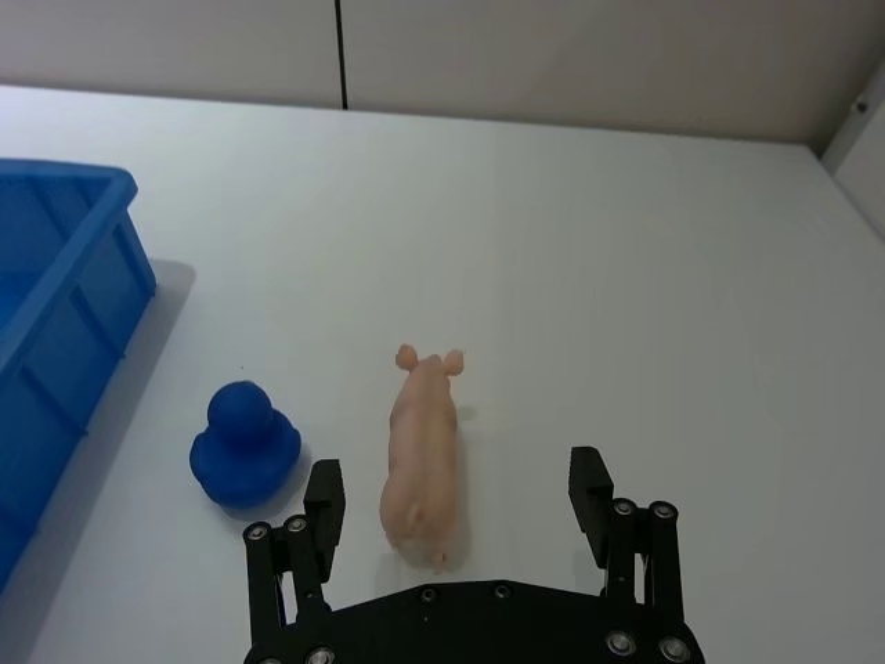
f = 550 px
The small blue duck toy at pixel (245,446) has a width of 4 cm.
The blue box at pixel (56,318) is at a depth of 23 cm.
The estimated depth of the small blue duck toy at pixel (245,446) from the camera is 23 cm.
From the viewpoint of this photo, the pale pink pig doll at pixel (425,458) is 23 cm away.
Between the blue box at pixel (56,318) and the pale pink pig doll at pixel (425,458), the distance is 17 cm.
